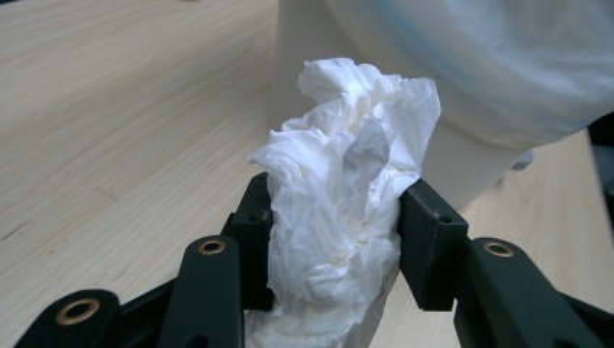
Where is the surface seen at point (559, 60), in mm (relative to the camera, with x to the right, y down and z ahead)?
(107, -48, 132)

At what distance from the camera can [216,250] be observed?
0.226 feet

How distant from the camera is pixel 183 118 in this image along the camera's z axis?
0.255m

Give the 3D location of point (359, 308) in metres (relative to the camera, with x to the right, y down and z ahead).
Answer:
(0.013, 0.032, 0.075)

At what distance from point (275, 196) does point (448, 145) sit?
14.1cm

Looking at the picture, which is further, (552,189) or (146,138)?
(552,189)

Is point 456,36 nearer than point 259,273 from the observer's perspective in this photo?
No

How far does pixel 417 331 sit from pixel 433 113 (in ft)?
0.449

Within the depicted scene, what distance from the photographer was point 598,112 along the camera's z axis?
0.143 metres

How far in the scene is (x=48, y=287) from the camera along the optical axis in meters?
0.156

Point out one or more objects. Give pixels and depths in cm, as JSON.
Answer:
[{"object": "crumpled white tissue", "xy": [341, 190], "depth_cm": 7.9}]

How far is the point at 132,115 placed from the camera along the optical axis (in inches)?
9.72

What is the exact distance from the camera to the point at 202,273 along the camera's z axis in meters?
0.061

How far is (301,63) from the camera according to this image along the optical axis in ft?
0.616

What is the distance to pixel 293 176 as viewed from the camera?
0.077 meters

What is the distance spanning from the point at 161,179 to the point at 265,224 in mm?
164

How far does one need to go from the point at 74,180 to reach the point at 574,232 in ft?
1.195

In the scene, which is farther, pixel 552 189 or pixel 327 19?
pixel 552 189
